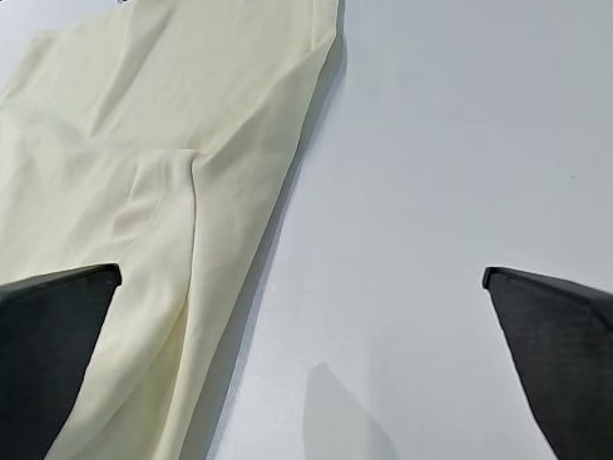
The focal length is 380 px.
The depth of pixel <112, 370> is 147 mm.
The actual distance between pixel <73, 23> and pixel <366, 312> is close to 409 mm.
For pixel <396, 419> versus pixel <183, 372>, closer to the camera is pixel <396, 419>.
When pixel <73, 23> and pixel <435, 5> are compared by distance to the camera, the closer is pixel <435, 5>.
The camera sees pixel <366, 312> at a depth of 133 mm.
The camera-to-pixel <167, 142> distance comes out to 221 mm.
